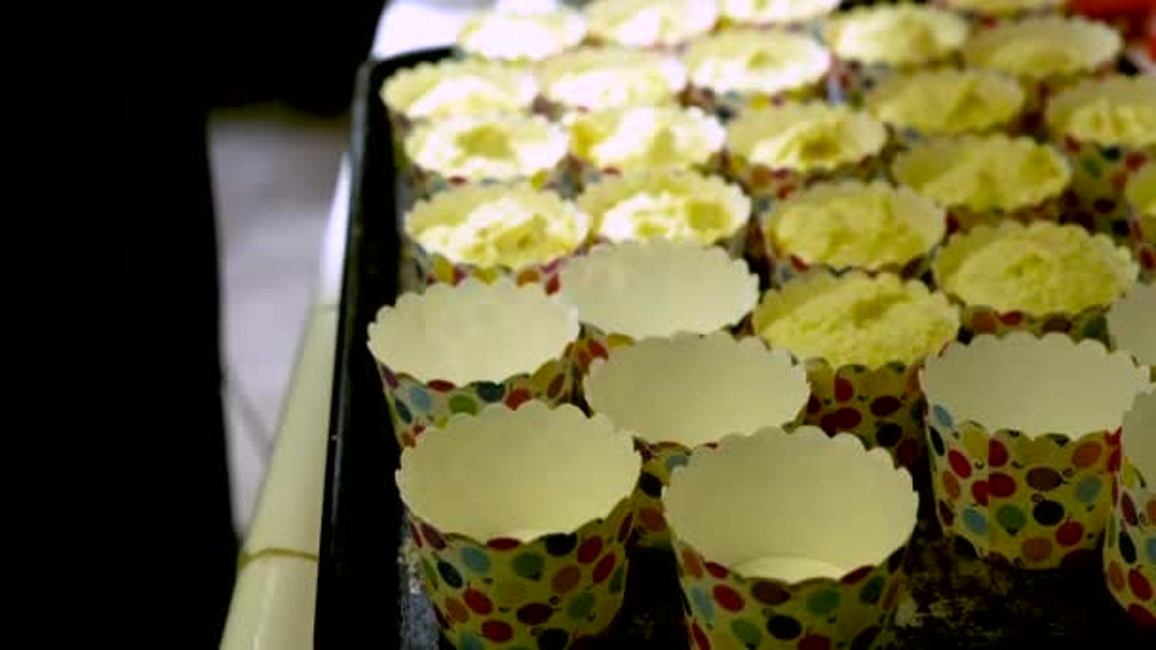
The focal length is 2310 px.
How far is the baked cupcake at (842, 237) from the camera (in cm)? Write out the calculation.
Opposite edges: (762, 235), (947, 221)
Actual size ≈ 6.8 cm
Apparent size = √((947 − 762)² + (235 − 221)²) = 186 px
Depth = focal length × actual size / apparent size = 2310 × 6.8 / 186 = 84.5 cm
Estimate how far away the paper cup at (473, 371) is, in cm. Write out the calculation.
Opposite edges: (379, 375), (577, 317)
Actual size ≈ 7.2 cm
Apparent size = √((577 − 379)² + (375 − 317)²) = 206 px
Depth = focal length × actual size / apparent size = 2310 × 7.2 / 206 = 80.7 cm
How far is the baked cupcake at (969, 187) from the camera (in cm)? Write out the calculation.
Opposite edges: (893, 178), (1069, 162)
Actual size ≈ 6.8 cm
Apparent size = √((1069 − 893)² + (178 − 162)²) = 177 px
Depth = focal length × actual size / apparent size = 2310 × 6.8 / 177 = 88.7 cm
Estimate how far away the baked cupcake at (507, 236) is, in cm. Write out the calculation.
Opposite edges: (403, 229), (588, 238)
Actual size ≈ 6.8 cm
Apparent size = √((588 − 403)² + (238 − 229)²) = 185 px
Depth = focal length × actual size / apparent size = 2310 × 6.8 / 185 = 84.9 cm
